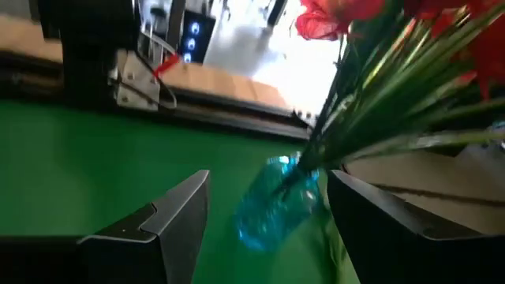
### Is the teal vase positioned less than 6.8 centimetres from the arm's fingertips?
No.

